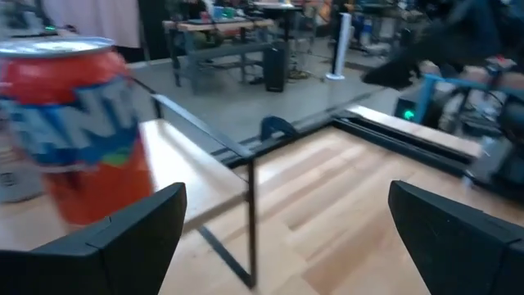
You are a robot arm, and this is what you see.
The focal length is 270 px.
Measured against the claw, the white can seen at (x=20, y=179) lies left.
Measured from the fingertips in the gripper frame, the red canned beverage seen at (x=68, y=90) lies one hundred nine millimetres to the left, thirty-eight millimetres up and thirty-eight millimetres forward.
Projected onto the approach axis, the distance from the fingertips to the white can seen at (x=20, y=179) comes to eighty-six millimetres.
